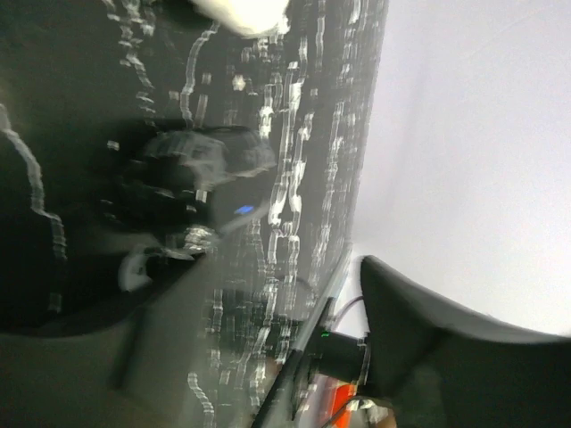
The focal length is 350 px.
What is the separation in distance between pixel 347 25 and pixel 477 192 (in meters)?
0.480

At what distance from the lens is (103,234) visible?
0.095 metres

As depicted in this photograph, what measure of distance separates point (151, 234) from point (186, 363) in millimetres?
45

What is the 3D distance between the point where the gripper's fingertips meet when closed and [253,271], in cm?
7.0

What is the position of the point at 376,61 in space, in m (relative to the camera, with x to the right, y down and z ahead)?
(0.139, -0.244, 0.540)

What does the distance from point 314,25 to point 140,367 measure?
8.96 inches

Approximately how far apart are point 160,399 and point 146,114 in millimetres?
80

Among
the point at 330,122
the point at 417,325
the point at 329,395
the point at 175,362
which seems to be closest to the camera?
the point at 417,325

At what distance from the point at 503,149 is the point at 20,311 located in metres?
0.726

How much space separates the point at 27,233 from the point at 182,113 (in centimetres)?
6.1

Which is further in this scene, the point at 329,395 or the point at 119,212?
the point at 329,395

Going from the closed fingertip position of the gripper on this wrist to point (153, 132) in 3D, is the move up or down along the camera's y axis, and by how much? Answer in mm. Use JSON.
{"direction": "up", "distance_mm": 45}

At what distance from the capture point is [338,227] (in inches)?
20.38

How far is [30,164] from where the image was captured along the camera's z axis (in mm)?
72

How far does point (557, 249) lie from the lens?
650 mm

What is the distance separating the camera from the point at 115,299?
92mm

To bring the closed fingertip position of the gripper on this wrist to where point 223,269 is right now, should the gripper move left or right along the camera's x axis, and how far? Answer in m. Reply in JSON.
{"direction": "left", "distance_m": 0.029}

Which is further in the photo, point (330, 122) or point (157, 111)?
point (330, 122)

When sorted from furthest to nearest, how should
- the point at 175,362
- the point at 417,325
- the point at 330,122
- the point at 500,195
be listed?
the point at 500,195
the point at 330,122
the point at 175,362
the point at 417,325

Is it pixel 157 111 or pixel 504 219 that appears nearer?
pixel 157 111

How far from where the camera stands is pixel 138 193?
97mm

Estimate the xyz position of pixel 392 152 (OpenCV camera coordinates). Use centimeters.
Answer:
(20.8, -12.7, 68.6)

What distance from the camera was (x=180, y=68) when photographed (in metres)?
0.111

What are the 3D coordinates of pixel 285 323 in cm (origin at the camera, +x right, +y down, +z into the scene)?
(-0.2, 9.9, 32.3)

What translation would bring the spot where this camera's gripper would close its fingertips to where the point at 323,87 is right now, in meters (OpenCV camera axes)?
(0.032, -0.124, 0.132)

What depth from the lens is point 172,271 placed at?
118 mm

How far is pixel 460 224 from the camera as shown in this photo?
69.0 centimetres
